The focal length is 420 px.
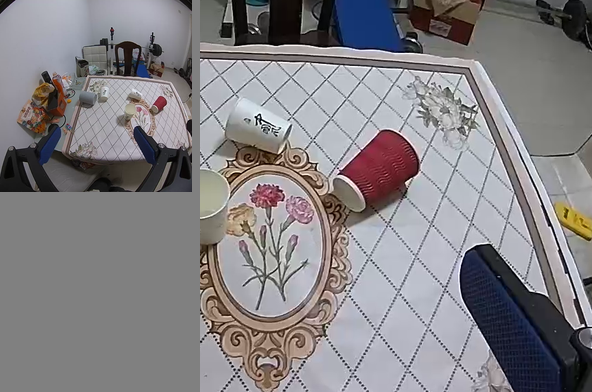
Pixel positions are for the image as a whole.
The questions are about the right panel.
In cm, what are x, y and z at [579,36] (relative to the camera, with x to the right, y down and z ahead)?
(147.7, -112.1, 288.4)

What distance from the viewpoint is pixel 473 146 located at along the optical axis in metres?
0.778

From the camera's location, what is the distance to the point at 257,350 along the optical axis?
0.472 m

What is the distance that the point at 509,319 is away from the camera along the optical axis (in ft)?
0.337

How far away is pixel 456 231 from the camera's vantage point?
2.151 feet

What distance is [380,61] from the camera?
0.868m

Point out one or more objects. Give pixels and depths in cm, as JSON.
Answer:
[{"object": "red ribbed cup", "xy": [377, 169], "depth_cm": 60.0}, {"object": "patterned tablecloth", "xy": [391, 311], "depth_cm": 55.1}, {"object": "white paper cup", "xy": [258, 125], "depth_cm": 60.5}]

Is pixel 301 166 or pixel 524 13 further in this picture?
pixel 524 13

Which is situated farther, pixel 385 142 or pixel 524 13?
pixel 524 13

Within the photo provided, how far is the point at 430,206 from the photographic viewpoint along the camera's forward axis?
671 millimetres

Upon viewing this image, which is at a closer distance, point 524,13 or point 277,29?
point 277,29

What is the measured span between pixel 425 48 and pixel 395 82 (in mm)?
1563

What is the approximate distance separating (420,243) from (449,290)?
0.276ft

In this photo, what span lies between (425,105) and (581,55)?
2.474 meters

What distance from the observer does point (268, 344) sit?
1.576 feet

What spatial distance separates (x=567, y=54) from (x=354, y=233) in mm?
2672

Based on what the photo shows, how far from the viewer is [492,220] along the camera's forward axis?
0.687m

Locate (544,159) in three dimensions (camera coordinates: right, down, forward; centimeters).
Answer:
(47.6, -9.9, 128.2)
